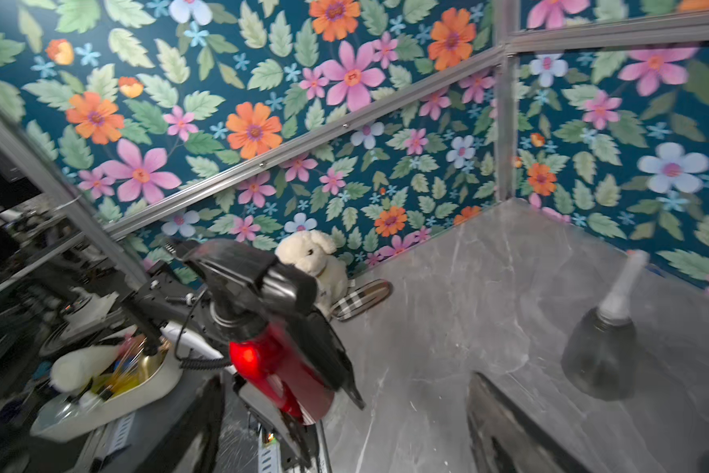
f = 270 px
[INFO] L/R of the whitish nozzle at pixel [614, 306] w.r.t. gripper: right
[INFO] remaining stroke from the jaw tips to the whitish nozzle: 212 mm
